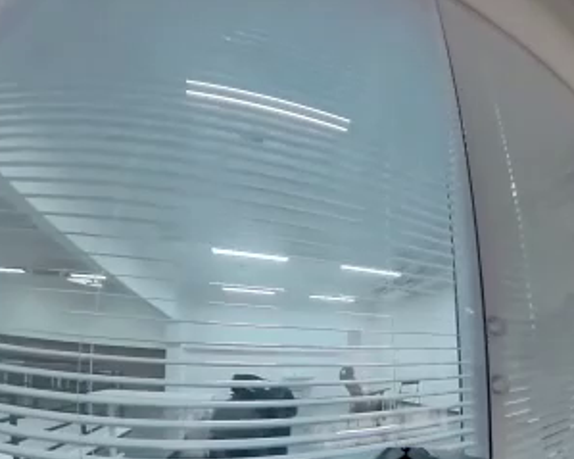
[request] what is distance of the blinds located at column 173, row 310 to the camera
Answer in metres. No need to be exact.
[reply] 0.32 m
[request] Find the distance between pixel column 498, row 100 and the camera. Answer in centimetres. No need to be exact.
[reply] 62 cm
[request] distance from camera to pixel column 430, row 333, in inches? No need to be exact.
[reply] 14 in
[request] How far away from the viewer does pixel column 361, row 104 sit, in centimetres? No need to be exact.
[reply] 49 cm
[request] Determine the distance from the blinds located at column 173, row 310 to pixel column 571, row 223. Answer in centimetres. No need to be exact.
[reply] 86 cm
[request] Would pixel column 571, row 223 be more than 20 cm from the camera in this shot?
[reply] yes
